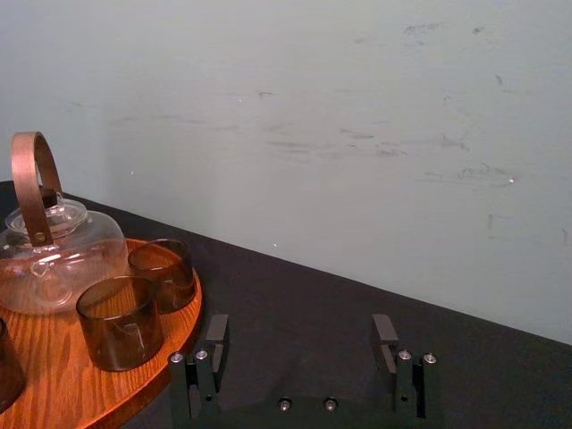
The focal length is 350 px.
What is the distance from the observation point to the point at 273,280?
0.448 meters

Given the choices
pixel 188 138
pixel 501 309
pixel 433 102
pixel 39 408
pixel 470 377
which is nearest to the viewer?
pixel 39 408

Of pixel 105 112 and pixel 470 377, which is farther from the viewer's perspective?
pixel 105 112

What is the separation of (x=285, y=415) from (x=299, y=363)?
0.213 m

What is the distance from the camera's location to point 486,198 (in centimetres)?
35.0

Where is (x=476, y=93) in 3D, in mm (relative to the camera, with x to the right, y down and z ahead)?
(175, -117, 323)

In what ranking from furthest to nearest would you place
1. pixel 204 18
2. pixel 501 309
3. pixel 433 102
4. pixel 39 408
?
pixel 204 18 → pixel 501 309 → pixel 433 102 → pixel 39 408

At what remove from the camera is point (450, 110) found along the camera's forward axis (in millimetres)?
338

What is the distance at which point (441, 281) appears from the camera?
40.2 cm

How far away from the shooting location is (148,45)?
19.55 inches

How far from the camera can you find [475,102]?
1.070 feet

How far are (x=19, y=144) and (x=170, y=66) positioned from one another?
232mm

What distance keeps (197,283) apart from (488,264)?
320 millimetres

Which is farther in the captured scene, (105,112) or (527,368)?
(105,112)

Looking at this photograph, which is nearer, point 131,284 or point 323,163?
point 131,284

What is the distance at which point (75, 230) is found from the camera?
37.9cm

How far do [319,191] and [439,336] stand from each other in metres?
0.209

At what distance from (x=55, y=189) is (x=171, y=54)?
23.3cm

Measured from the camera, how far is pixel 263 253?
1.684ft

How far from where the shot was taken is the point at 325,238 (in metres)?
0.458

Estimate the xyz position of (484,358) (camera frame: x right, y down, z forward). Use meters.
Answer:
(0.185, 0.131, 0.328)

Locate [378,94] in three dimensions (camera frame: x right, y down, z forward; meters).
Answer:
(0.094, -0.131, 0.366)

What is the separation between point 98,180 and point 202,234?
261 mm
